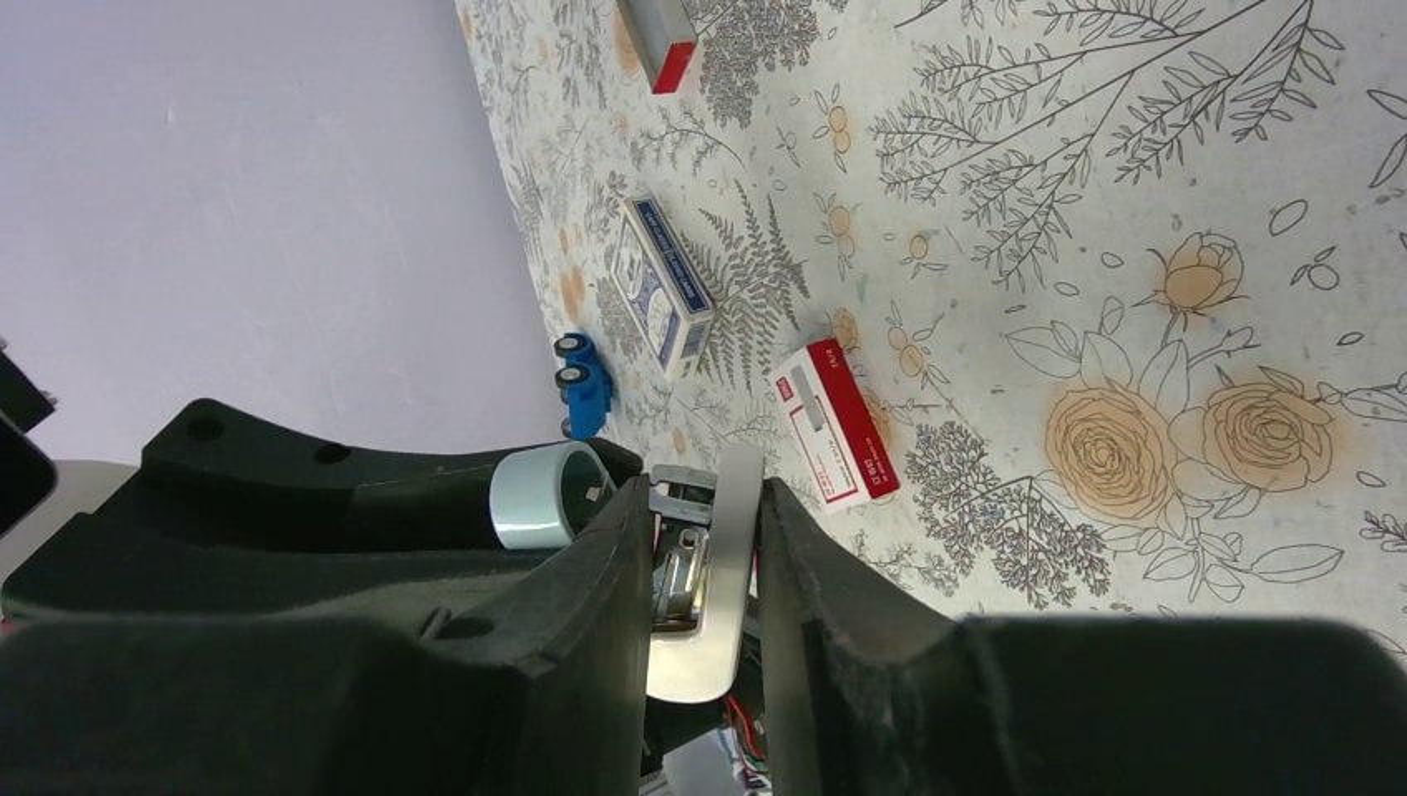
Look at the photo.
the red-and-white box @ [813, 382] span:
6.7 cm
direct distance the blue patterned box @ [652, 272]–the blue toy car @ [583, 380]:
18.2 cm
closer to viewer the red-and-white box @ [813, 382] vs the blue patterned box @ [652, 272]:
the red-and-white box
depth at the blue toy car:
56.1 cm
